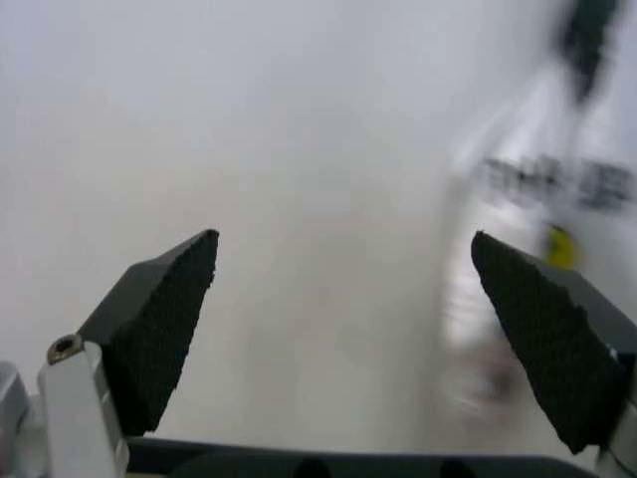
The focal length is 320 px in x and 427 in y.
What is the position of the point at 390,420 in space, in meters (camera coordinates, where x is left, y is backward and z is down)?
(-0.126, -0.541, 0.229)

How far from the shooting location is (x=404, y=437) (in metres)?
0.55

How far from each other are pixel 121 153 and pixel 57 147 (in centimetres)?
8.6

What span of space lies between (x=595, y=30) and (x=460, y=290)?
289mm

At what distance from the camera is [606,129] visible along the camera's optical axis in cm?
42.6

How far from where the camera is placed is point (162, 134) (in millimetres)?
439

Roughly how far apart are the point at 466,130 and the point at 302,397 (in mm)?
393

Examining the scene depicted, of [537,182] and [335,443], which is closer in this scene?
[537,182]

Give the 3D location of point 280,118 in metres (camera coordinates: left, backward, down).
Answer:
(0.048, -0.439, -0.123)

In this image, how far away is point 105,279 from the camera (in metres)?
0.48

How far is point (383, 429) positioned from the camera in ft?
1.78

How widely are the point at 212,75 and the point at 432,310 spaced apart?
40.9 centimetres

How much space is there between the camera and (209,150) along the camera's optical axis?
44.5 centimetres

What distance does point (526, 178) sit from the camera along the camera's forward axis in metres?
0.42

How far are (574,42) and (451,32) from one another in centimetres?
14.8

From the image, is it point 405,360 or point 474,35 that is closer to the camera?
point 474,35

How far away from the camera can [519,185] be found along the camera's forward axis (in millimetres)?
425

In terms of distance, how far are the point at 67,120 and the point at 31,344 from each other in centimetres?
26.9

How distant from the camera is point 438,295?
19.57 inches

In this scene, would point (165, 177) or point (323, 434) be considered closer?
point (165, 177)

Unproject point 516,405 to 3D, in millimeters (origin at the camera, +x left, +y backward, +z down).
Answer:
(-278, -444, 173)
